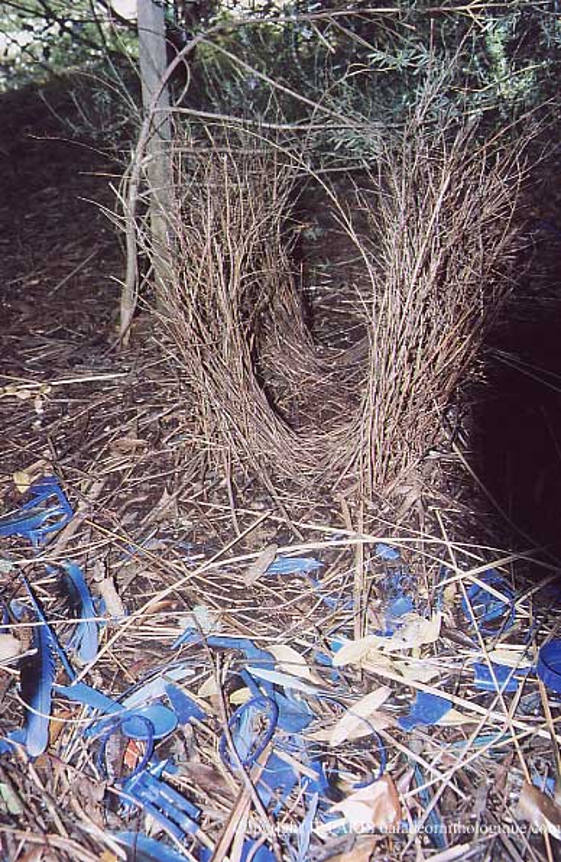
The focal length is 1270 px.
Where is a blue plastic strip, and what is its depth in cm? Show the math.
Position in the image: (249, 732)
Edge pixels: (230, 767), (269, 697)
Apparent size = √((269 − 230)² + (767 − 697)²) = 80 px
Real size ≈ 6.3 cm
Depth = focal length × real size / apparent size = 1270 × 6.3 / 80 = 100.0 cm
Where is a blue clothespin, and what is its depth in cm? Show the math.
Position in the image: (162, 801)
Edge pixels: (133, 774), (194, 832)
Apparent size = √((194 − 133)² + (832 − 774)²) = 84 px
Real size ≈ 6.3 cm
Depth = focal length × real size / apparent size = 1270 × 6.3 / 84 = 95.2 cm
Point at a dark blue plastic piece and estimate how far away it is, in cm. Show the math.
Position in the image: (81, 612)
Edge pixels: (70, 563), (90, 660)
Apparent size = √((90 − 70)² + (660 − 563)²) = 99 px
Real size ≈ 8.7 cm
Depth = focal length × real size / apparent size = 1270 × 8.7 / 99 = 111.6 cm
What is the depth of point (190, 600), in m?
1.12
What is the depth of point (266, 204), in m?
1.33
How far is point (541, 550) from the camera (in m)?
1.15
